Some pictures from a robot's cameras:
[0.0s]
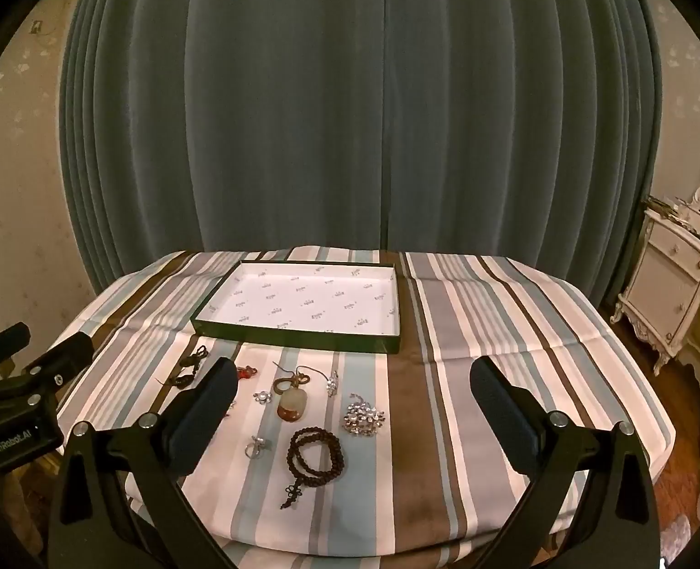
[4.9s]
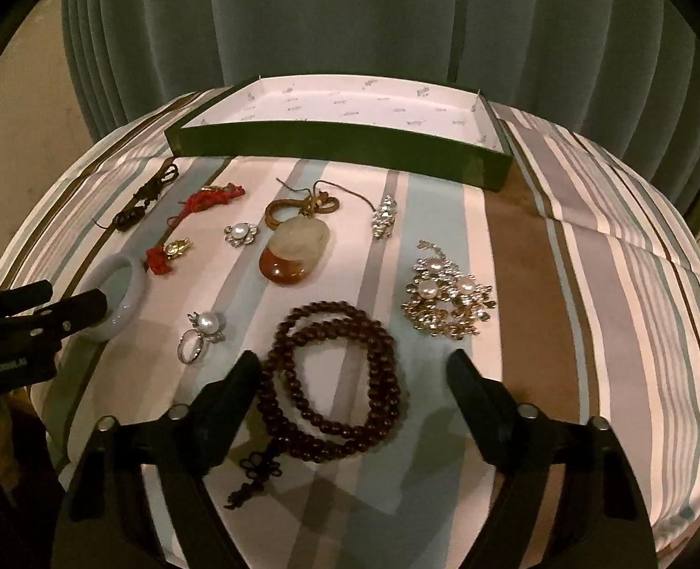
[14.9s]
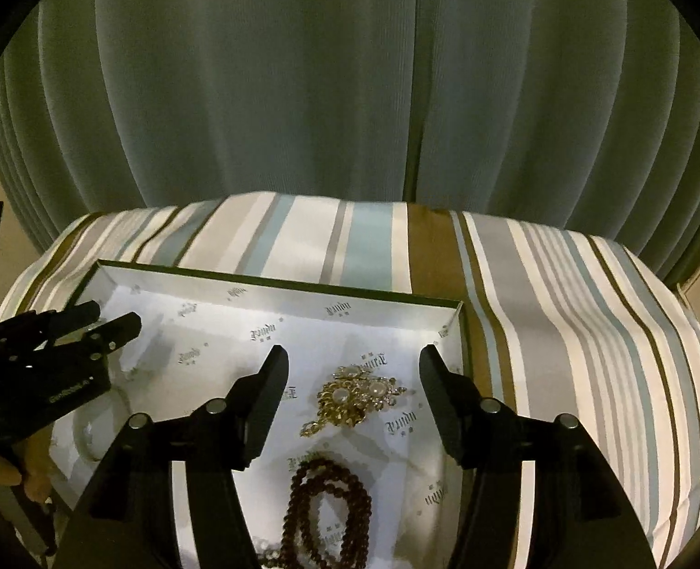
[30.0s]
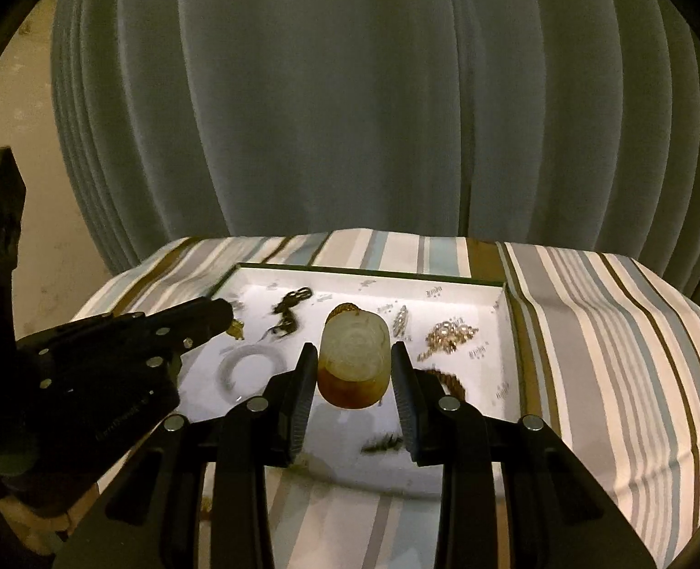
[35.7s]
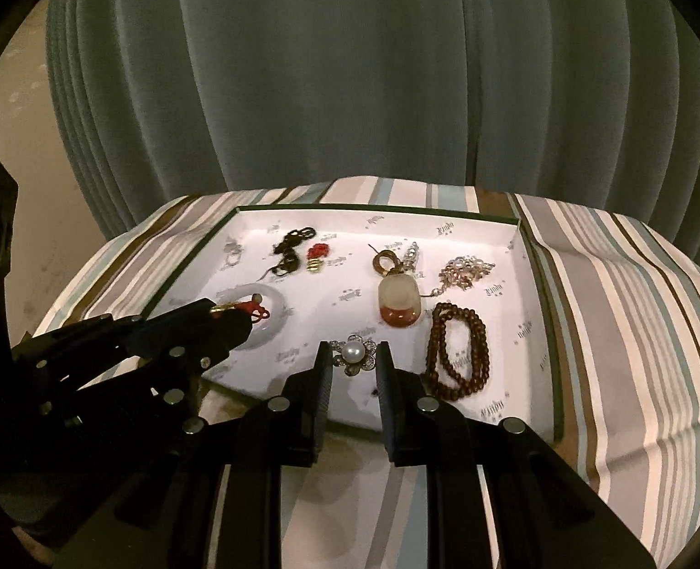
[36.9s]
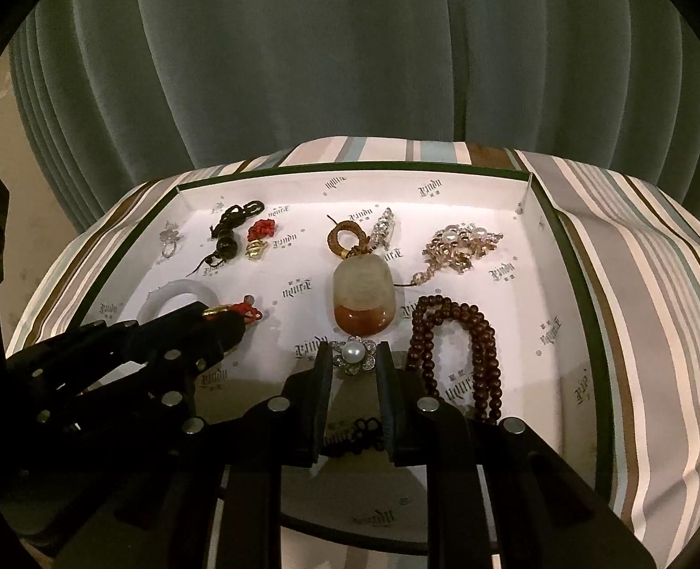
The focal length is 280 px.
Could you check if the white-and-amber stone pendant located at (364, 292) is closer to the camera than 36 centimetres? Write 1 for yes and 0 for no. 1
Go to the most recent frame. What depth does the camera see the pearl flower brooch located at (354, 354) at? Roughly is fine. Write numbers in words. Thirteen centimetres
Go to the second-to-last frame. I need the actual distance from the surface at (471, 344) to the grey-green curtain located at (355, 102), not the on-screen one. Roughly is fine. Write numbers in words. Fifty-four centimetres
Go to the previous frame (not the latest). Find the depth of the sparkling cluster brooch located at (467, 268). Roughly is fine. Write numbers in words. Twenty-four centimetres
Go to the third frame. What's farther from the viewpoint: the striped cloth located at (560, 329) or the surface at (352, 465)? The striped cloth located at (560, 329)
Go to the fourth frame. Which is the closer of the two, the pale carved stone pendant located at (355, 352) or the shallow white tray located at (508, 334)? The pale carved stone pendant
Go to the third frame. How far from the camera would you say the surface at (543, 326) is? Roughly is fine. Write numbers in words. Nineteen centimetres
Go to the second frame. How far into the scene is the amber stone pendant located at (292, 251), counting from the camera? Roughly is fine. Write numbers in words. Fifteen centimetres
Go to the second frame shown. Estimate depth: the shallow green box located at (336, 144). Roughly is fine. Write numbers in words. Twenty centimetres
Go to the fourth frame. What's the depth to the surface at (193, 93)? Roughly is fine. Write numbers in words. Fifty-two centimetres
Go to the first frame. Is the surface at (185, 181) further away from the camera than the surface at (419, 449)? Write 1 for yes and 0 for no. 1
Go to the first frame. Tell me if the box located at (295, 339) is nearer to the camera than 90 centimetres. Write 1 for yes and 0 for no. 1
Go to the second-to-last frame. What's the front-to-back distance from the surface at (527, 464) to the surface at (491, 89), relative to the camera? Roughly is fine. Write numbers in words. Thirty-six centimetres
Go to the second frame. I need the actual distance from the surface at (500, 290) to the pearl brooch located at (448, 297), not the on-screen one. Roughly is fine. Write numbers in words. Four centimetres
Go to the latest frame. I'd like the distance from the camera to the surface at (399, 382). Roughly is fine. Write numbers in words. Nine centimetres
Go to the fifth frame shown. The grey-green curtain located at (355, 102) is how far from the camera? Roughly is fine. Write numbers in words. Fifty-one centimetres
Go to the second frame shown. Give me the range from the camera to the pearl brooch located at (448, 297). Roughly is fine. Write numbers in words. Thirteen centimetres
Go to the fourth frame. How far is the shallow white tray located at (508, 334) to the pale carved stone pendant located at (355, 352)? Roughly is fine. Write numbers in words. Eighteen centimetres
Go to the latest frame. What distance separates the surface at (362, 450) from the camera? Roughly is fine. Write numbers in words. Ten centimetres
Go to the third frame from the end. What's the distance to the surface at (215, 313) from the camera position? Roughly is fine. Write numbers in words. Fourteen centimetres
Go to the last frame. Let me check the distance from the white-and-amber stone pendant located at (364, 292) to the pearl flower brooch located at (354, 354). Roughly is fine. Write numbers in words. Three centimetres
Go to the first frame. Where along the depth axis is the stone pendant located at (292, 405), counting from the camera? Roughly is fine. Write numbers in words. Thirty-one centimetres
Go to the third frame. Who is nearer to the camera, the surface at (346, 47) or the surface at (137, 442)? The surface at (137, 442)
